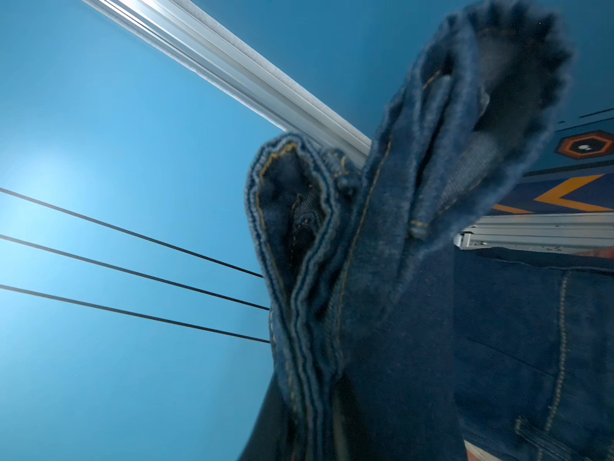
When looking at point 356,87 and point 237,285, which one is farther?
point 237,285

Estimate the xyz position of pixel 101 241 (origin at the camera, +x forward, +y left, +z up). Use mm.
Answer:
(259, 202, -10)

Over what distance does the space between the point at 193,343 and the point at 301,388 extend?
0.913 ft

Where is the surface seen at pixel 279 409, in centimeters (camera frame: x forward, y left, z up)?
(6.4, 0.7, -4.1)

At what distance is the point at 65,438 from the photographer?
0.251m

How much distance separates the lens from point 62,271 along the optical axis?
246mm

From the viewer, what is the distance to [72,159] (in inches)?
9.62

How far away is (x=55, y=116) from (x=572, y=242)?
1.998ft

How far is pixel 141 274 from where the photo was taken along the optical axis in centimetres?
27.6

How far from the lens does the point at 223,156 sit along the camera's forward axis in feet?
1.018

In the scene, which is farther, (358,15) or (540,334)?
(540,334)

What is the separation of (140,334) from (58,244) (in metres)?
0.111

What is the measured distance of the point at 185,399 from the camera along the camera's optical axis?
0.982 feet

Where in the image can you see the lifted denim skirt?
(370,259)

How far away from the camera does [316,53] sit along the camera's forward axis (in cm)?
25.5

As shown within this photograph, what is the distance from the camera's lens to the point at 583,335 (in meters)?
0.203

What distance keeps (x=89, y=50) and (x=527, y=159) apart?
0.353 m
